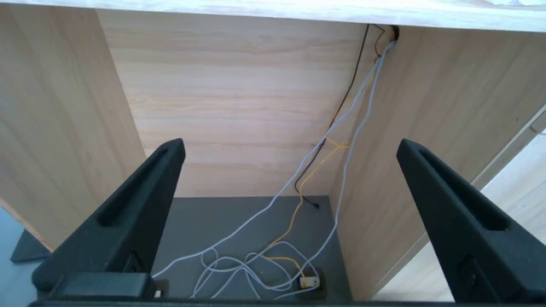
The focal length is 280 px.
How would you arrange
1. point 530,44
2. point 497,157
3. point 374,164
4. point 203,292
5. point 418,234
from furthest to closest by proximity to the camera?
point 203,292 → point 374,164 → point 418,234 → point 497,157 → point 530,44

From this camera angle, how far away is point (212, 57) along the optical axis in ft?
2.520

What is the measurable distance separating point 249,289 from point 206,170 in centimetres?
44.5

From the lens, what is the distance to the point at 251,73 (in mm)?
808

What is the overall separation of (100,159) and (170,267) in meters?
0.498

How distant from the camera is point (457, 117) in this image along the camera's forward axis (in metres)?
0.519

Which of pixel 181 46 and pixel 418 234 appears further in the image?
pixel 181 46

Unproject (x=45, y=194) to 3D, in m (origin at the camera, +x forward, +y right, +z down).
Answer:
(0.498, -0.386, 0.053)

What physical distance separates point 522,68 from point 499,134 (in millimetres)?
96

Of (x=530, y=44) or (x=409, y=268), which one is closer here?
(x=530, y=44)

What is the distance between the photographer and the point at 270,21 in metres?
0.713

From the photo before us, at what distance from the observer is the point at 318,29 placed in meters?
0.728

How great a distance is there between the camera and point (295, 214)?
3.813ft

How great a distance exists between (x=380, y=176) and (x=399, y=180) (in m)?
0.082

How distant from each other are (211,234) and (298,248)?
1.080ft

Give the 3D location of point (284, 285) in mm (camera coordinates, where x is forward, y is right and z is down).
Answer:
(998, 46, 423)

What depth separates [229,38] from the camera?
2.408ft

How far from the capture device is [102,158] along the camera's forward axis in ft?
2.287

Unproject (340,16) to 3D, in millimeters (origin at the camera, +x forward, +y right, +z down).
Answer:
(233, 57, -118)

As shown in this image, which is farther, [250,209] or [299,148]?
[250,209]

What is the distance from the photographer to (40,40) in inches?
19.29

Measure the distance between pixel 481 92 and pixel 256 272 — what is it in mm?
842

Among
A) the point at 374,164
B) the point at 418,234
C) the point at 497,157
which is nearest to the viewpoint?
the point at 497,157
